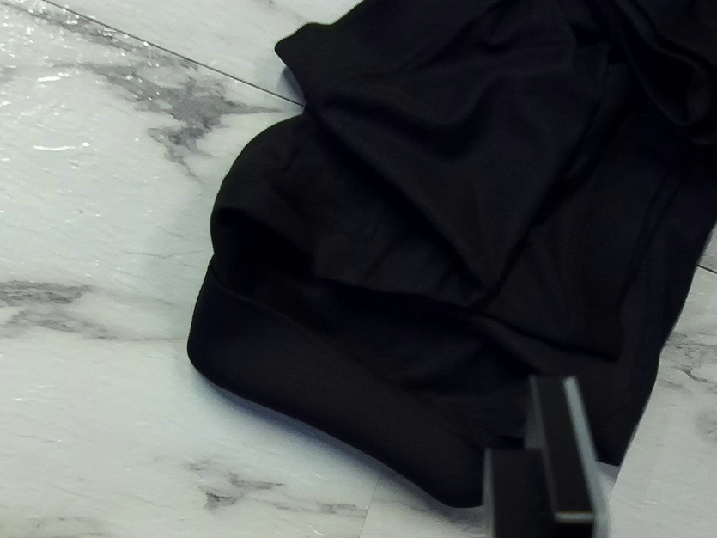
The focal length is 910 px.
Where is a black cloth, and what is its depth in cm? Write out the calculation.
Position in the image: (551, 86)
Edges: (313, 24), (707, 236)
Apparent span = √((707 − 313)² + (236 − 24)²) = 447 px
True span ≈ 23.5 cm
Distance from the camera = focal length × true span / apparent span = 910 × 23.5 / 447 = 47.8 cm
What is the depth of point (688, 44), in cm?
47.8
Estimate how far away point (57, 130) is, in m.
0.43
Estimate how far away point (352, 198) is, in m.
0.45
